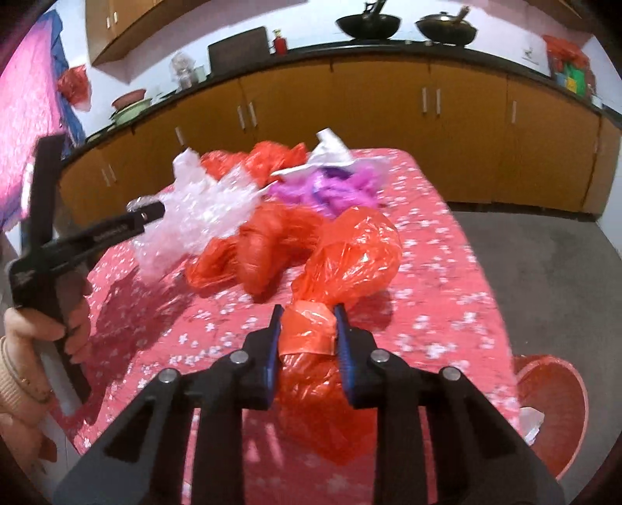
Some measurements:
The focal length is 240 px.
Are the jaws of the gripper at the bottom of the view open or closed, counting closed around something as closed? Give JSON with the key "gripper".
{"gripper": "closed"}
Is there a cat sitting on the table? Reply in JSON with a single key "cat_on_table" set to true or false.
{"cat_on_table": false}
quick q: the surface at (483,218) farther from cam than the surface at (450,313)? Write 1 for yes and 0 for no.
1
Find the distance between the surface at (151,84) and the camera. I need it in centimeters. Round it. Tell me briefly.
Roughly 122 cm.
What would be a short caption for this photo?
Sorting plastic bags in a kitchen
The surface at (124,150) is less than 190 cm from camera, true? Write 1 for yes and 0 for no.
1
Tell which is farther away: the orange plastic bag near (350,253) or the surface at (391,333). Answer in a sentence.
The surface at (391,333) is the more distant one.
